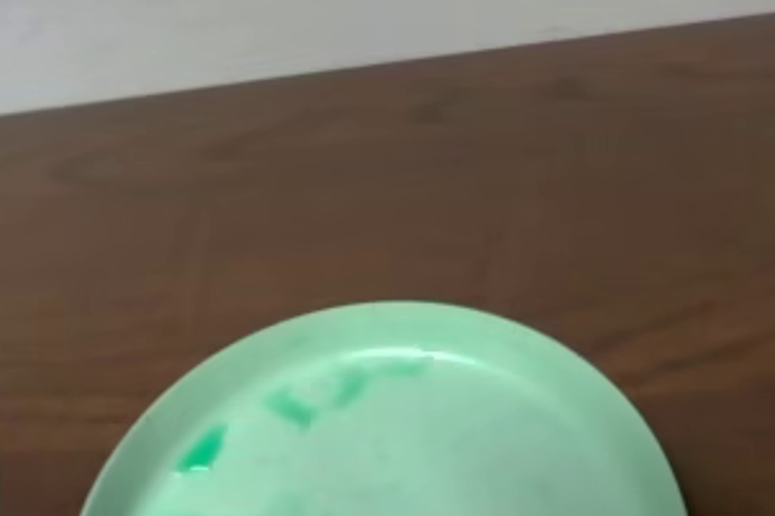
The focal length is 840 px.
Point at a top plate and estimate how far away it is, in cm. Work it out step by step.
Pixel: (388, 481)
Endpoints: (101, 473), (671, 473)
Size in the image = 671 − 101 = 570 px
Actual size ≈ 18.7 cm
Depth = focal length × actual size / size in the image = 840 × 18.7 / 570 = 27.6 cm
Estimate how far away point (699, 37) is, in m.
0.588
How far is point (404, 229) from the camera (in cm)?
43.3
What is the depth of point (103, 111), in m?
0.617
